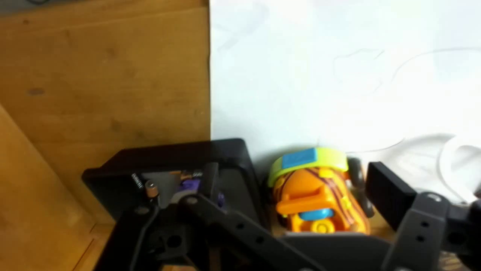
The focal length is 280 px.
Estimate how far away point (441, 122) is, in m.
0.220
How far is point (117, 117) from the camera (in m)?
0.274
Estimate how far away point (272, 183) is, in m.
0.249
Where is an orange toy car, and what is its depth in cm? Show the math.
Location: (319, 192)
Edge pixels: (275, 209), (348, 187)
Apparent size = sqrt((348 - 275)^2 + (209 - 187)^2) = 76 px
True size: about 6.2 cm
Depth = focal length * true size / apparent size = 280 * 6.2 / 76 = 22.8 cm
